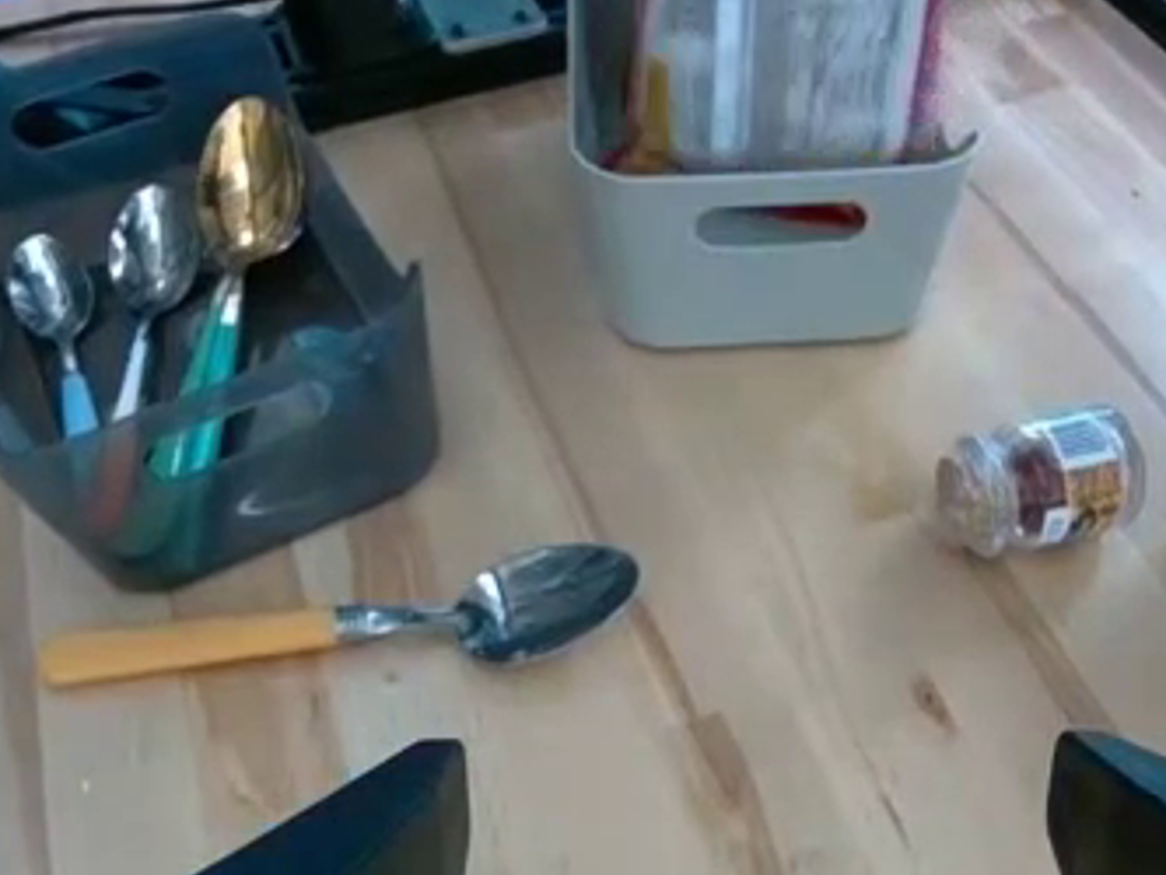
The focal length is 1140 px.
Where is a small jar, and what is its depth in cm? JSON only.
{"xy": [1038, 484], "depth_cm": 35.3}
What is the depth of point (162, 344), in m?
0.43
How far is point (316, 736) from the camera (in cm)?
34.6
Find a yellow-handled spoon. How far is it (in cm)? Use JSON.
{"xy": [554, 593], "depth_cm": 35.4}
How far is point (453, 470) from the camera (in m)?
0.40
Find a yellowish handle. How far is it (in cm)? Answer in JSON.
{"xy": [187, 645], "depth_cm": 35.7}
